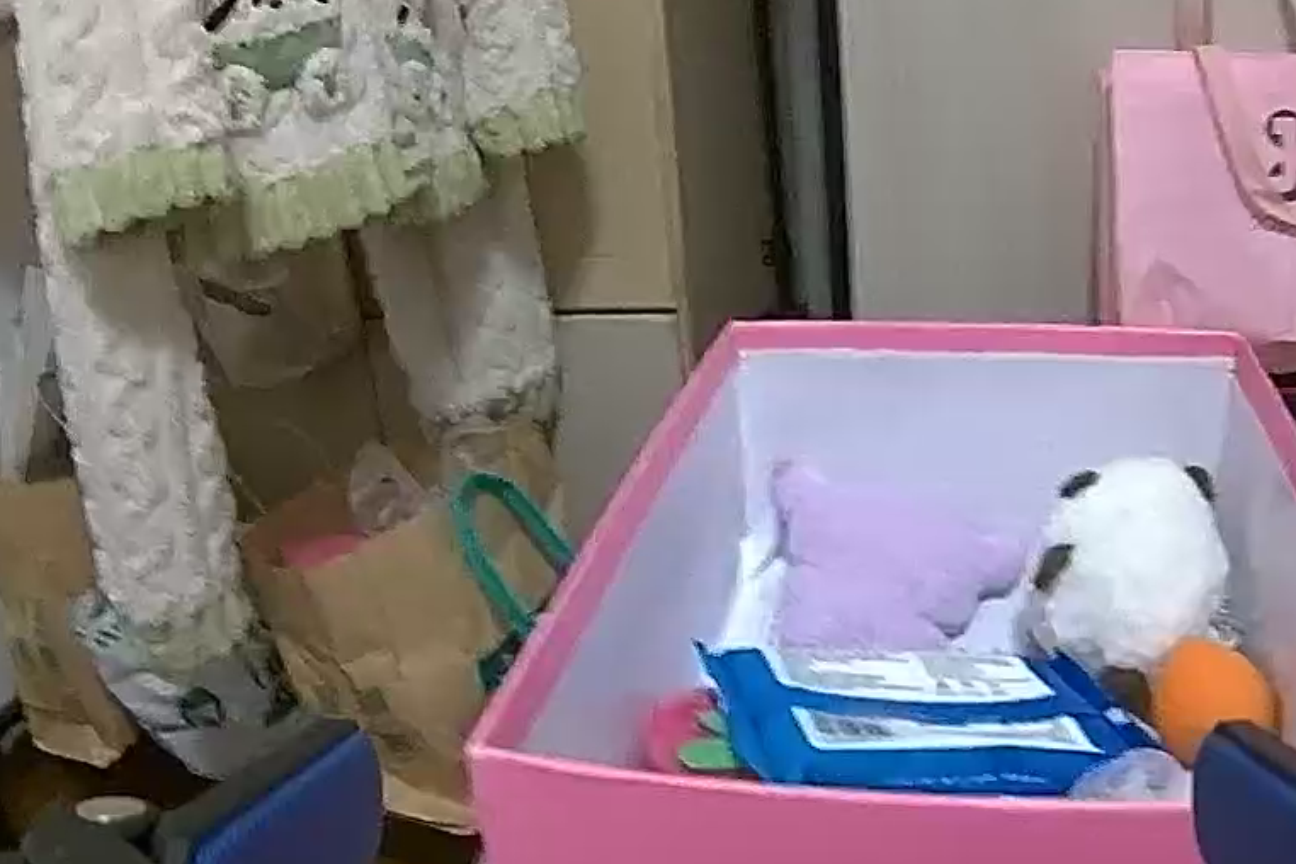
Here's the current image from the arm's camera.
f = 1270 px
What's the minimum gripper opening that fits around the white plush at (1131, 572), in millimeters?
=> 71 millimeters
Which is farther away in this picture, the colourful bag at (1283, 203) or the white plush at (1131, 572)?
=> The colourful bag
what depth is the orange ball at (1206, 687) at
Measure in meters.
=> 0.350 meters
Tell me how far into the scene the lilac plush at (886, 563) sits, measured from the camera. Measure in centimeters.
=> 47.5 centimeters
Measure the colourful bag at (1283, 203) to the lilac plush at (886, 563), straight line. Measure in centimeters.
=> 71.1 centimeters
